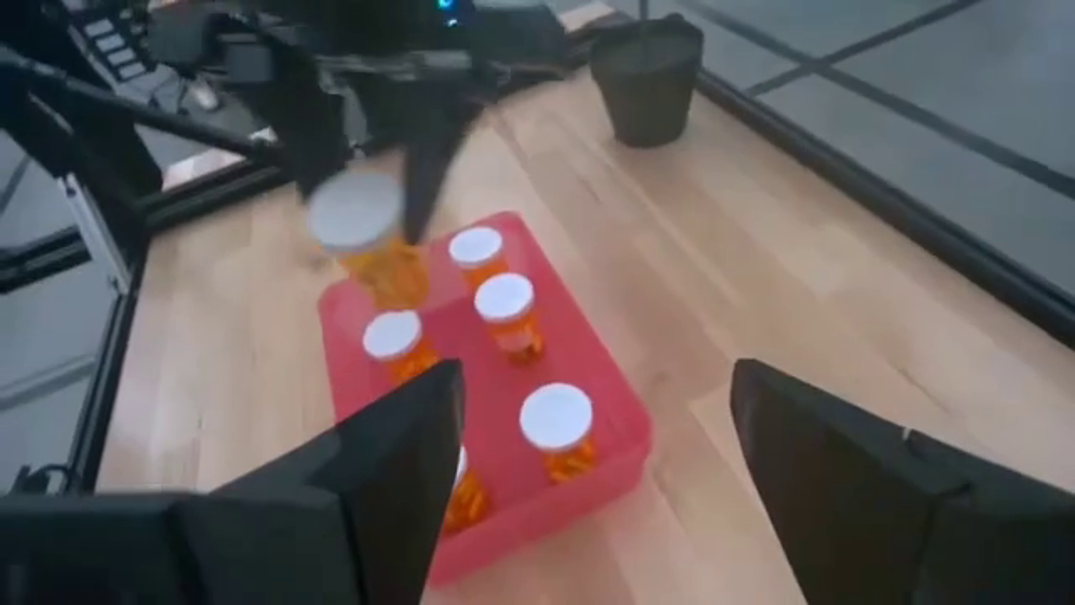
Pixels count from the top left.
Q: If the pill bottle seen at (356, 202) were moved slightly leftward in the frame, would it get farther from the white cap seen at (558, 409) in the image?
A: yes
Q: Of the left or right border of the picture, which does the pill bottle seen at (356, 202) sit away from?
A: right
